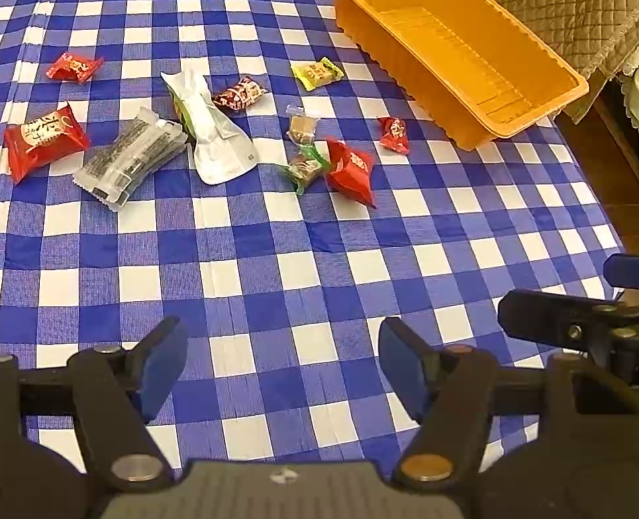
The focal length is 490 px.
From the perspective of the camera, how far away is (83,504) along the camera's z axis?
2.03 inches

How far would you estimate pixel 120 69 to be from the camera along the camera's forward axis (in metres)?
0.41

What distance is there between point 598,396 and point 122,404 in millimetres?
85

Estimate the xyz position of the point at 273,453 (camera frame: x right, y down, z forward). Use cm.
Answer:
(-2.6, 12.0, 28.6)

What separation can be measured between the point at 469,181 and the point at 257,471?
1.392 ft

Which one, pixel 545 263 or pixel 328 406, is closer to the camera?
pixel 328 406

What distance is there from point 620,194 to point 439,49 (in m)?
1.64

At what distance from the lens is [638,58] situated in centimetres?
162.3

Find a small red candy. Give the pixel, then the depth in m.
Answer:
[394, 135], 0.430 m

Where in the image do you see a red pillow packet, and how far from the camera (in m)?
(351,171), 0.375 m

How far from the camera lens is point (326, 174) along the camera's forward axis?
403mm

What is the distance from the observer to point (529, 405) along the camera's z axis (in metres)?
0.09

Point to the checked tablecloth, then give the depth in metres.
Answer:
(229, 263), 0.343 metres

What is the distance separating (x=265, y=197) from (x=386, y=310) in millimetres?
125

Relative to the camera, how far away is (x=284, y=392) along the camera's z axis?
307mm

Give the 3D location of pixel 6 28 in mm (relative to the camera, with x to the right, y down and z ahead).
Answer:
(-328, -237, 400)

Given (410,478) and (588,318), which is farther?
(588,318)

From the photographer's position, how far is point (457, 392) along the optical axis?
84 mm

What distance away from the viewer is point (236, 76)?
0.44m

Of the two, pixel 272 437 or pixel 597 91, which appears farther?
pixel 597 91
